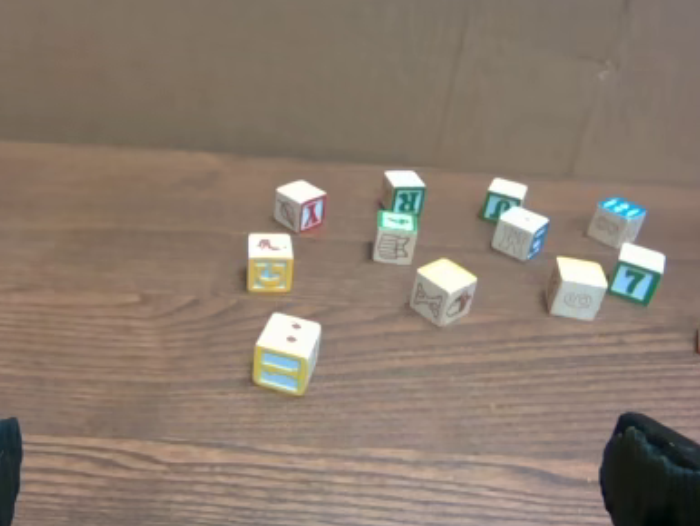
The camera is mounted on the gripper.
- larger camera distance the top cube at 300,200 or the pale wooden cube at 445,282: top cube
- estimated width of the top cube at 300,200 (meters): 0.04
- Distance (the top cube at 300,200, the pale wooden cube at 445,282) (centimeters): 14
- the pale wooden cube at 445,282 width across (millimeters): 39
